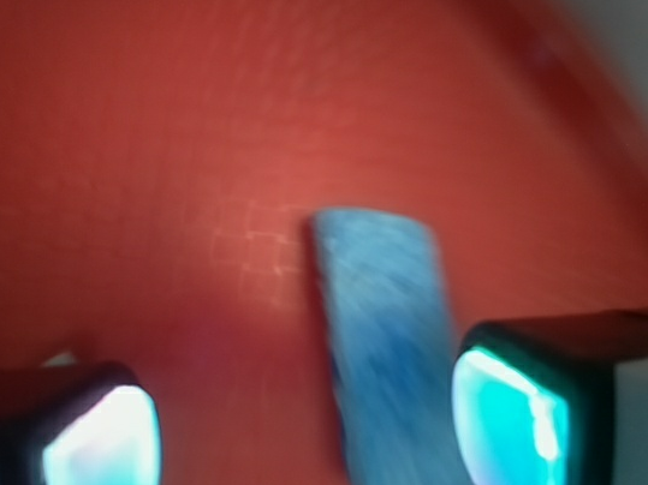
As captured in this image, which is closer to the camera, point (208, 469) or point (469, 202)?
point (208, 469)

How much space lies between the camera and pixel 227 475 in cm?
9.9

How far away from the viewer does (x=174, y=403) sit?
0.098 metres

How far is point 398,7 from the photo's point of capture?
12.2 centimetres

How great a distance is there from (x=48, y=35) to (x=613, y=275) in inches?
7.33

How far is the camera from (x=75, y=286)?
0.314 ft

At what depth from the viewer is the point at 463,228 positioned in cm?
11.9

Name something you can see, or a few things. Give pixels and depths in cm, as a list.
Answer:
- sponge [387,361]: 10.7 cm

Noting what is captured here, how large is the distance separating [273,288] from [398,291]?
34 mm

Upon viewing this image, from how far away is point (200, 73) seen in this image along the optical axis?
10.8 cm

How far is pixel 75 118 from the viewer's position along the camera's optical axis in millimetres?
100

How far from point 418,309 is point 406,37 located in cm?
8.2

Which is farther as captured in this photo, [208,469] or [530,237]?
[530,237]

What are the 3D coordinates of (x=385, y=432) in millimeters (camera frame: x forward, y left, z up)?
(106, -17, -51)

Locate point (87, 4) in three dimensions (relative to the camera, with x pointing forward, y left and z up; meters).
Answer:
(0.103, 0.066, 0.067)

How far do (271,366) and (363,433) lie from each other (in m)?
0.031

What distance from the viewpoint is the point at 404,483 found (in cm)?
10.6
